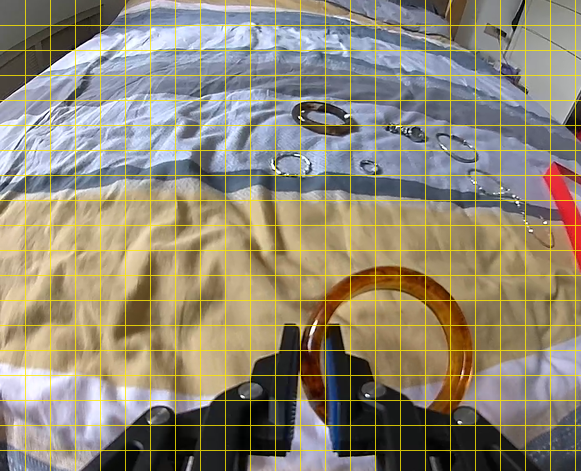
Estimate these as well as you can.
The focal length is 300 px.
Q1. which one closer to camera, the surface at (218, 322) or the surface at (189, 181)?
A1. That's the surface at (218, 322).

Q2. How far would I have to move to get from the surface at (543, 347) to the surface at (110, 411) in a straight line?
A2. Straight line: 13.5 inches.

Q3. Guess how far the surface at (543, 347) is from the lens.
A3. The camera is 7.4 inches from the surface at (543, 347).

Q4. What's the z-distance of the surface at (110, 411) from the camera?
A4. About 5.2 inches from the camera.

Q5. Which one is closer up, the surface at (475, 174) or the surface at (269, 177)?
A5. The closer one is the surface at (269, 177).

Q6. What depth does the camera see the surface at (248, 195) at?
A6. Somewhere near 10.0 inches.

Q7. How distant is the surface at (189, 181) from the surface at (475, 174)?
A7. About 13.2 inches, straight-line.

